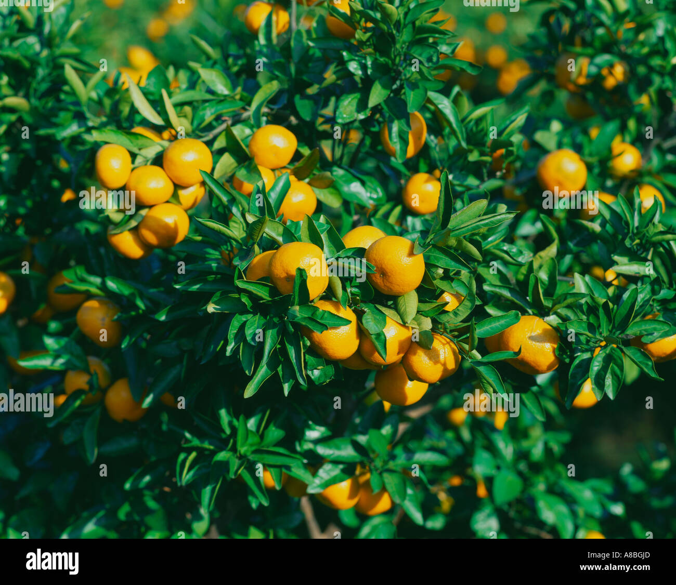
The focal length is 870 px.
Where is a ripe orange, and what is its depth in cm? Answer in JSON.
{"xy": [529, 344], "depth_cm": 92.8}
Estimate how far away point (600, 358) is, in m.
0.93
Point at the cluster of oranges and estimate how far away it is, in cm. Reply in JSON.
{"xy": [155, 190], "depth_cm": 97.9}
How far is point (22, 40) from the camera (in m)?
1.21
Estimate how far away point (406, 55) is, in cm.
100.8
